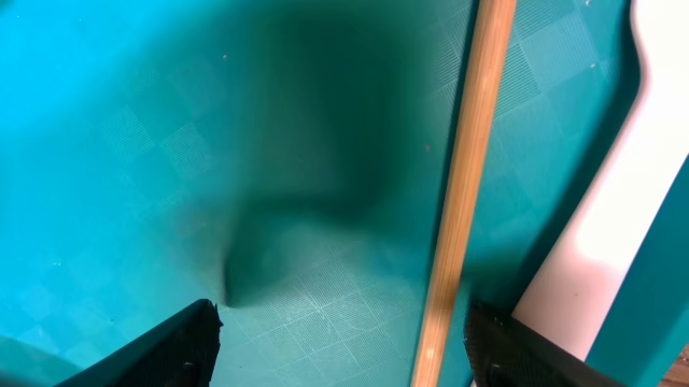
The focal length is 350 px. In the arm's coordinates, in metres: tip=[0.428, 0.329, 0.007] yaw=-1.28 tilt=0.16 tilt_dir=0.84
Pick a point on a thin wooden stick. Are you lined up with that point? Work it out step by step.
Thin wooden stick: at (466, 204)
Spot straight below the gripper: (342, 305)
Error right in the image ~ 0.030 m
Error up in the image ~ 0.034 m
Image right, in the arm's axes = (cos(yaw), sin(yaw)) = (cos(-1.28), sin(-1.28)) = (0.287, -0.958)
Image up, in the arm's axes = (-sin(yaw), cos(yaw)) = (0.958, 0.287)
Move = error right * image right + error up * image up = 0.030 * (0.287, -0.958) + 0.034 * (0.958, 0.287) = (0.041, -0.019) m
Target = tip + move = (0.428, 0.329) + (0.041, -0.019) = (0.469, 0.310) m
Distance to move = sqrt(0.041**2 + (-0.019)**2) = 0.045 m
Lined up (within 0.02 m)? 0.045 >= 0.02, so no
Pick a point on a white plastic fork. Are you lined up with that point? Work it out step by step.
White plastic fork: at (616, 204)
Spot straight below the gripper: (342, 305)
Error right in the image ~ 0.064 m
Error up in the image ~ 0.035 m
Image right, in the arm's axes = (cos(yaw), sin(yaw)) = (cos(-1.28), sin(-1.28)) = (0.287, -0.958)
Image up, in the arm's axes = (-sin(yaw), cos(yaw)) = (0.958, 0.287)
Move = error right * image right + error up * image up = 0.064 * (0.287, -0.958) + 0.035 * (0.958, 0.287) = (0.052, -0.051) m
Target = tip + move = (0.428, 0.329) + (0.052, -0.051) = (0.480, 0.278) m
Distance to move = sqrt(0.052**2 + (-0.051)**2) = 0.073 m
Lined up (within 0.02 m)? 0.073 >= 0.02, so no
